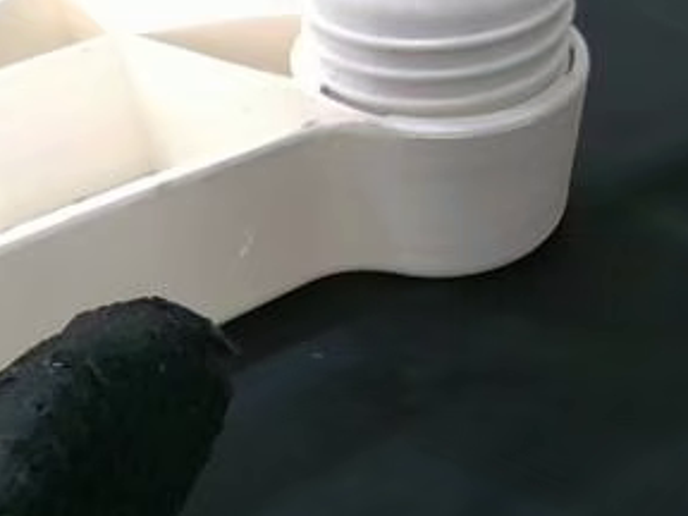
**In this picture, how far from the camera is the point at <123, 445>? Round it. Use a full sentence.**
The point at <123, 445> lies at roughly 0.08 meters from the camera.

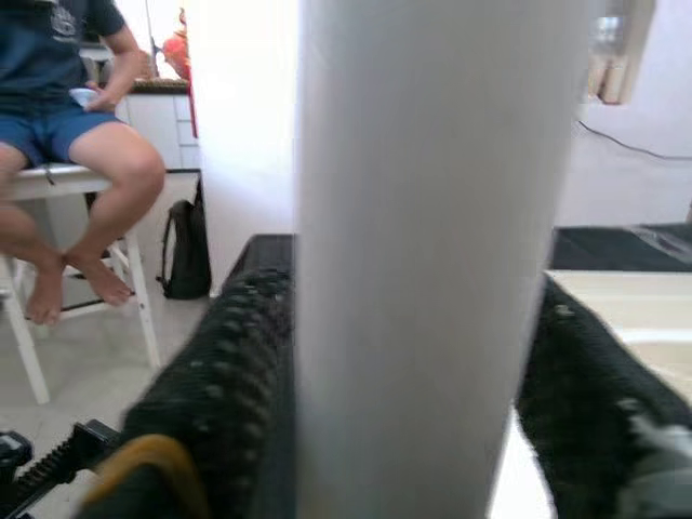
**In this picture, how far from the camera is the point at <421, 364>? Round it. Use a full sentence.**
The point at <421, 364> lies at roughly 0.06 meters from the camera.

